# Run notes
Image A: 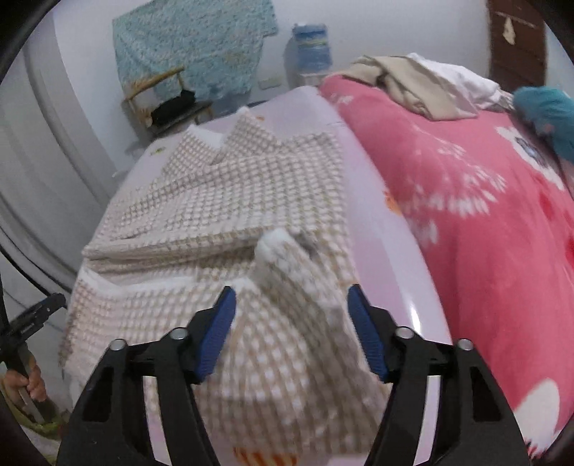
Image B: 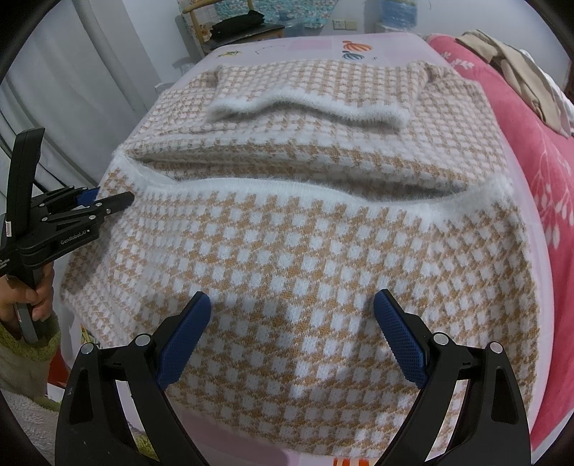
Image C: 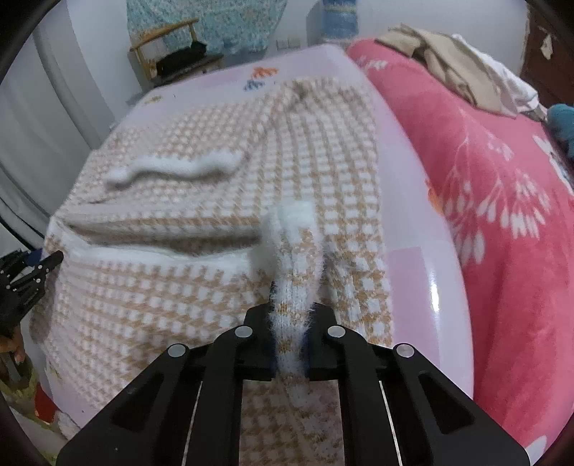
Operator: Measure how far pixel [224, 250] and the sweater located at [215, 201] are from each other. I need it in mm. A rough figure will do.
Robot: ~32 millimeters
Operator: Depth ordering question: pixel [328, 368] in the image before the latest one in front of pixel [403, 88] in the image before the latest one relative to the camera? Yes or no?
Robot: Yes
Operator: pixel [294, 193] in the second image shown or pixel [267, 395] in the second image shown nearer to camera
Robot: Pixel [267, 395] in the second image shown
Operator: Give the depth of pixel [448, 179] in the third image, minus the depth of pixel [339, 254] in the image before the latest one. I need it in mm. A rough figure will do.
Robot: 48 millimeters
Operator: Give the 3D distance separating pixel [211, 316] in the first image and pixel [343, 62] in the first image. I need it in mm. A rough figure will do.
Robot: ~1727 millimeters
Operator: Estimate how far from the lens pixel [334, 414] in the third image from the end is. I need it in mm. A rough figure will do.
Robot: ~107 millimeters
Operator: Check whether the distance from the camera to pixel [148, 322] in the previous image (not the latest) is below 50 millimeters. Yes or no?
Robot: No
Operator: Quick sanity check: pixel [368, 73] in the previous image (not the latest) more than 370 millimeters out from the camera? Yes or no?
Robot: No
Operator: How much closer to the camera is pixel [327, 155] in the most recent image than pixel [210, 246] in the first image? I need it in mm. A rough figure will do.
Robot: 55 millimeters
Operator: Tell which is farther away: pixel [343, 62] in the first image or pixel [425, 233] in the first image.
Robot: Pixel [343, 62] in the first image
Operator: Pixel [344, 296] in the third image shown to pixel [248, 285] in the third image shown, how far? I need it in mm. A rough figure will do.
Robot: ~55 millimeters
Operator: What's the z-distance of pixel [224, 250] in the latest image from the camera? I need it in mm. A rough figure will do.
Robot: ~132 millimeters
